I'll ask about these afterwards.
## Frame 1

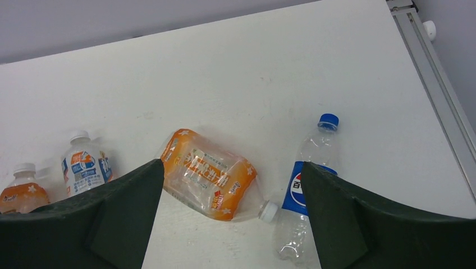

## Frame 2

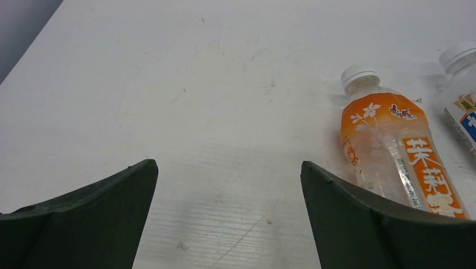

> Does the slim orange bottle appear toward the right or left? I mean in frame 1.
Left
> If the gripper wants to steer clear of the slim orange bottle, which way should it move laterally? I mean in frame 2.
Left
